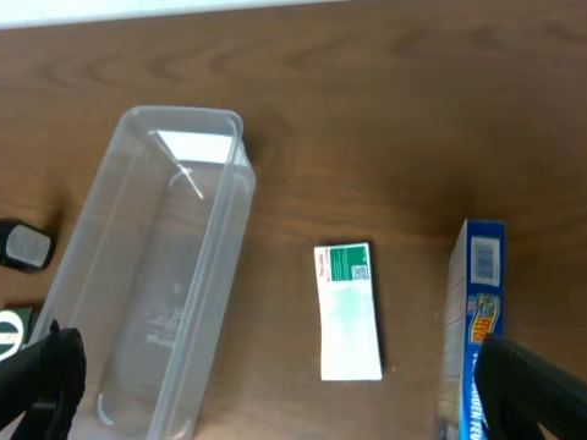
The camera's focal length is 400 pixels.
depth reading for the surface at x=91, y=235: 36.9 centimeters
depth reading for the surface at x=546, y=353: 34.1 centimeters
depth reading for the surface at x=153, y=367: 39.2 centimeters
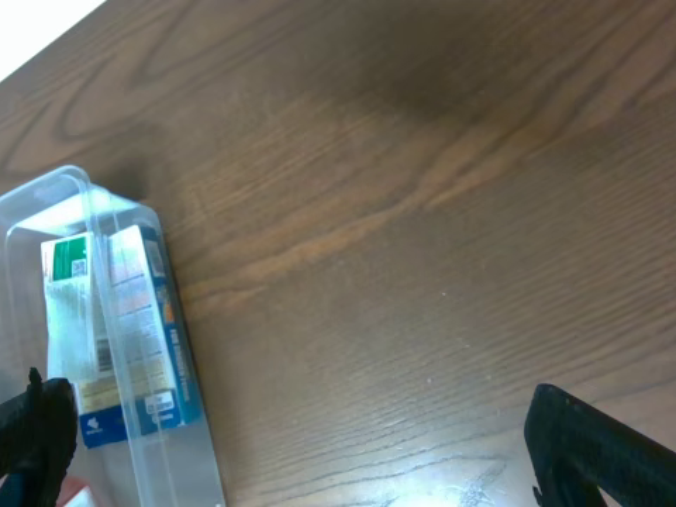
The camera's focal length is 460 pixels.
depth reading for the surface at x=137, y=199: 41.5 centimeters
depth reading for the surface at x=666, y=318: 30.2 centimeters
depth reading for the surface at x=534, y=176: 33.0 centimeters
